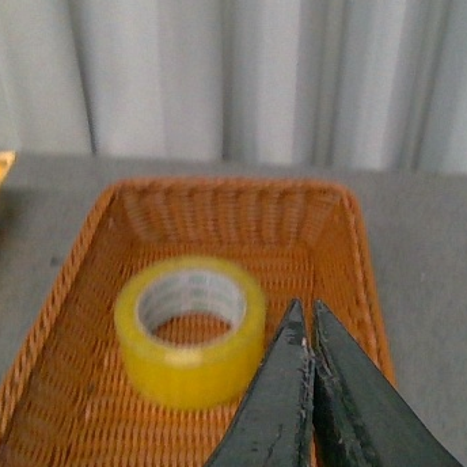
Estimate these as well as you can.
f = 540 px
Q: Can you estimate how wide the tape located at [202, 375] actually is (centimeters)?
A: Around 10.1 cm
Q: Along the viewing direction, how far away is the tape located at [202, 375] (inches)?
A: Around 14.2 in
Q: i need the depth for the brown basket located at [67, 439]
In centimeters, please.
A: Around 36.0 cm
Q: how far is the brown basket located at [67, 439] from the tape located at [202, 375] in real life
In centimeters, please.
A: Around 10.1 cm
